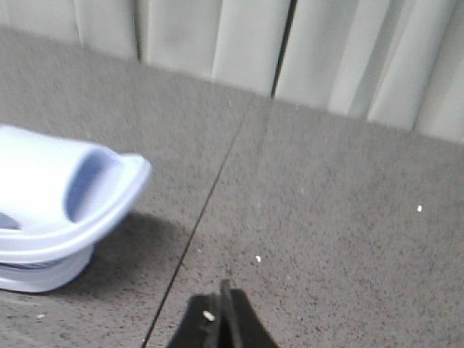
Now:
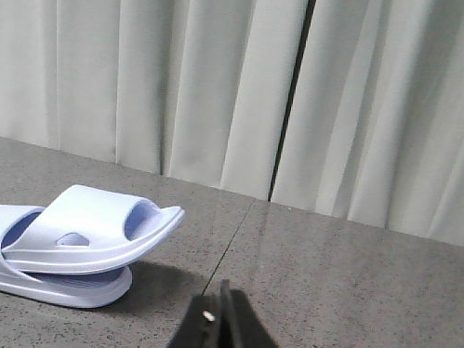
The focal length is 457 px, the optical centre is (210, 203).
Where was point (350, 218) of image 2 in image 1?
[371, 117]
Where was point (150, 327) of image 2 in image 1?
[115, 316]
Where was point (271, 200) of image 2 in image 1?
[274, 95]
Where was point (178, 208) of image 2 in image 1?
[142, 166]
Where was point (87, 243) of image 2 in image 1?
[19, 226]
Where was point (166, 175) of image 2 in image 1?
[145, 61]
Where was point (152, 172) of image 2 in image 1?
[126, 58]
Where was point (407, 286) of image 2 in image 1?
[434, 223]
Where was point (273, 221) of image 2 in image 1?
[276, 130]
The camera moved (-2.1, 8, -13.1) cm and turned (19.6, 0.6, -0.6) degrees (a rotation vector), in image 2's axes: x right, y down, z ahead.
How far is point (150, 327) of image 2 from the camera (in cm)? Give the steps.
Same point in image 1: (115, 316)
Lens distortion: small
Without the rotation = (115, 316) rotated by (-19.6, -0.6, 0.6) degrees = (92, 505)
Parallax in y = 505 - 327 = 178 px
Pixels from centre = 505 - 203 = 302 px
Depth = (focal length * move down - pixels from centre * move ahead) / parallax = (457 * 8 - 302 * (-13.1)) / 178 = (3656 - (-3956.2)) / 178 = 7612.2 / 178 = 42.8 cm
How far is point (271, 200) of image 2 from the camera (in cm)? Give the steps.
Same point in image 1: (274, 95)
Lens distortion: small
Without the rotation = (274, 95) rotated by (-19.6, -0.6, 0.6) degrees = (268, 254)
Parallax in y = 254 - 200 = 54 px
Pixels from centre = 254 - 203 = 51 px
Depth = (focal length * move down - pixels from centre * move ahead) / parallax = (457 * 8 - 51 * (-13.1)) / 54 = (3656 - (-668.1)) / 54 = 4324.1 / 54 = 80.1 cm
